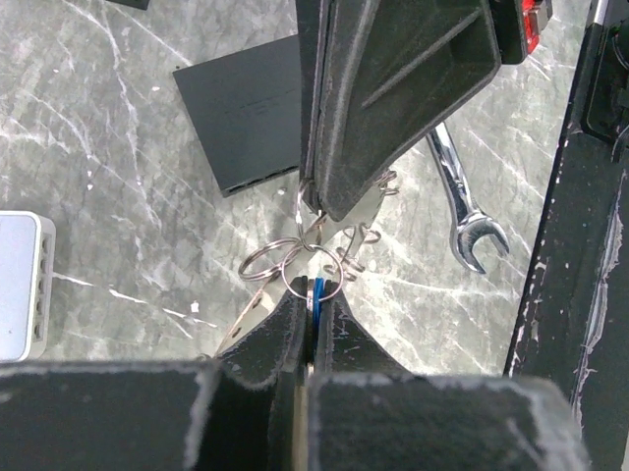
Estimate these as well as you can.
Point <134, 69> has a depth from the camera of 34.9 centimeters.
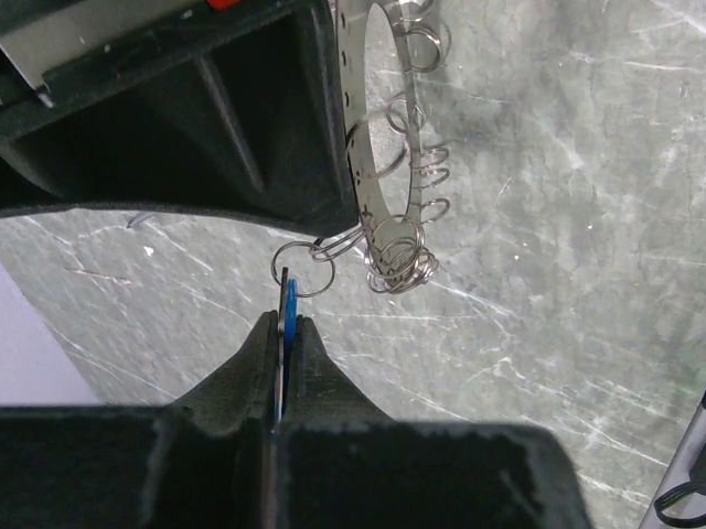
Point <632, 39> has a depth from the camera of 21.7 centimeters.
